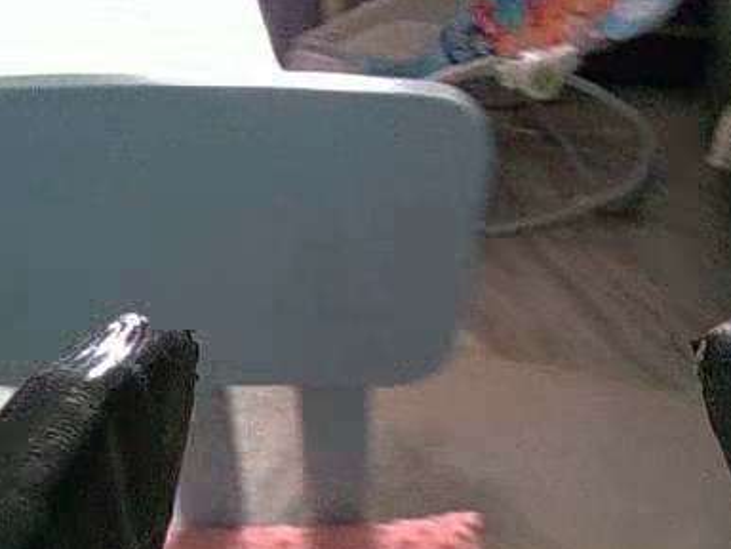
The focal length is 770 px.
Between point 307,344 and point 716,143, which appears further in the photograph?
point 716,143

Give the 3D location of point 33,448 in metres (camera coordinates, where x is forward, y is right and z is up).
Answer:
(0.068, -0.028, -0.015)

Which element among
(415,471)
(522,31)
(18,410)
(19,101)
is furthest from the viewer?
(522,31)

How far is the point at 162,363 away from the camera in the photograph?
9.2 centimetres

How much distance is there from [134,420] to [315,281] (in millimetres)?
342

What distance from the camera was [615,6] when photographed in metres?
1.21

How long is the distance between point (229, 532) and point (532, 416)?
55.8 cm

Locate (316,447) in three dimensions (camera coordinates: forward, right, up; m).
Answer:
(0.488, -0.029, -0.109)

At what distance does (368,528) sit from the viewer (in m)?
0.51

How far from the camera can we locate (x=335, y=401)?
18.57 inches

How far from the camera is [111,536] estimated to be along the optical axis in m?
0.07

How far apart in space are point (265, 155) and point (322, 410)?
0.547 ft

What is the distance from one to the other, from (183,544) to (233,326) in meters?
0.16

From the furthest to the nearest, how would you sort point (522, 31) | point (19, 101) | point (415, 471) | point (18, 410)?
1. point (522, 31)
2. point (415, 471)
3. point (19, 101)
4. point (18, 410)

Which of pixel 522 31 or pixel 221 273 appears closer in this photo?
pixel 221 273

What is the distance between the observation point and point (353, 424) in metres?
0.48

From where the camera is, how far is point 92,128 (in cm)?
39.0

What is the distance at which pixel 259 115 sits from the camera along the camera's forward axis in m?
0.38

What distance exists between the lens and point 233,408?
0.49 metres

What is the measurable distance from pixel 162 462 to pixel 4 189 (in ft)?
1.18

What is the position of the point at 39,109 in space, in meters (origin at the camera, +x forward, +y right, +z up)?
(0.388, -0.159, 0.080)

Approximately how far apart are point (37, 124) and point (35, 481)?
36.4 cm

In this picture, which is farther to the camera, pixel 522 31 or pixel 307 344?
pixel 522 31
